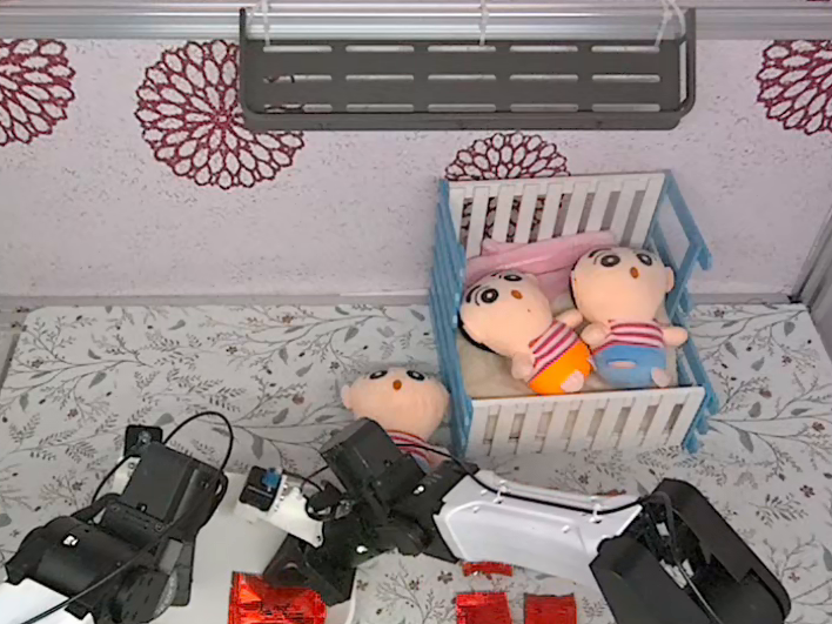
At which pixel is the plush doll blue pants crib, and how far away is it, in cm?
(625, 289), 102.7 cm
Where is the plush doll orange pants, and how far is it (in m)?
(504, 313), 1.041 m
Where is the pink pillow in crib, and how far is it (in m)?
(548, 260), 1.136 m
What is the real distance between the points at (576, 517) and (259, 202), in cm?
70.6
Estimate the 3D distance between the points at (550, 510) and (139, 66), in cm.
70.9
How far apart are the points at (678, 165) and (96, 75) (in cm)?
73.1
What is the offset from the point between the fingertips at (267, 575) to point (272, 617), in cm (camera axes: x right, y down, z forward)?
0.7, 4.0, -1.8
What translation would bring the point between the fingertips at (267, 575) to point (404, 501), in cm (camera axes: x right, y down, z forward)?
13.5, -10.1, -17.0
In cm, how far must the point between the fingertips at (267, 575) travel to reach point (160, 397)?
32.9
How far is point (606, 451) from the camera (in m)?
1.07
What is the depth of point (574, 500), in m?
0.63
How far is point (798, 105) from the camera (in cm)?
107.1
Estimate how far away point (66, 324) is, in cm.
121.9
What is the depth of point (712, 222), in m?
1.19
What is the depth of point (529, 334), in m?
1.04
